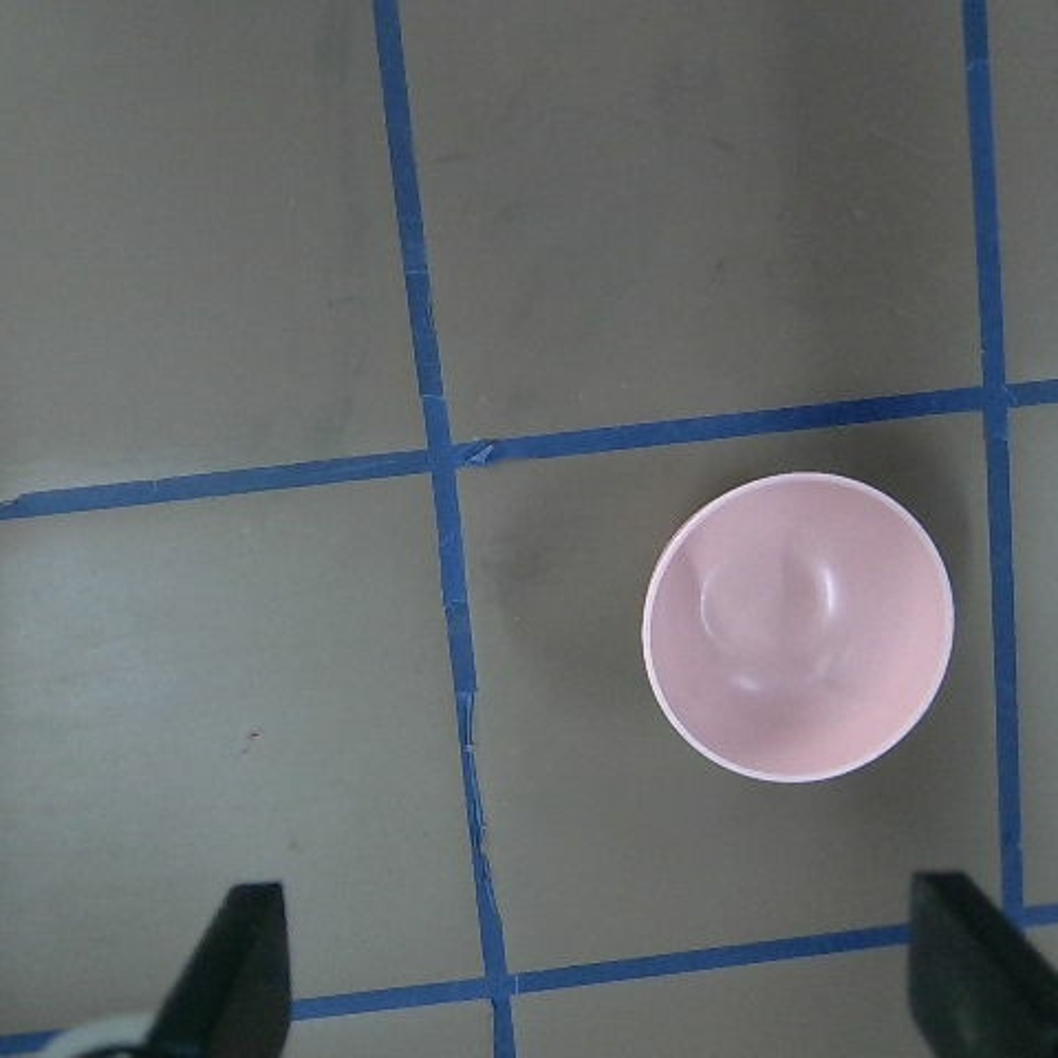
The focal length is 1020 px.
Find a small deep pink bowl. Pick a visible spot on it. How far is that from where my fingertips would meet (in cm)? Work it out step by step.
Where the fingertips would meet: pixel (592, 900), depth ≈ 16.0 cm
Small deep pink bowl: pixel (799, 611), depth ≈ 44.0 cm
Forward = object depth - fingertip depth = 44.0 - 16.0 = 28.0 cm
Right of the fingertips ≈ 11.0 cm
Down from the fingertips ≈ -2.4 cm
Distance = √(forward² + right² + down²) = √(28.0² + 11.0² + (-2.4)²) = 30.2 cm
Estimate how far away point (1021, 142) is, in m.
0.417
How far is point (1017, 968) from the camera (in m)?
0.117
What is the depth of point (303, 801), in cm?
44.0
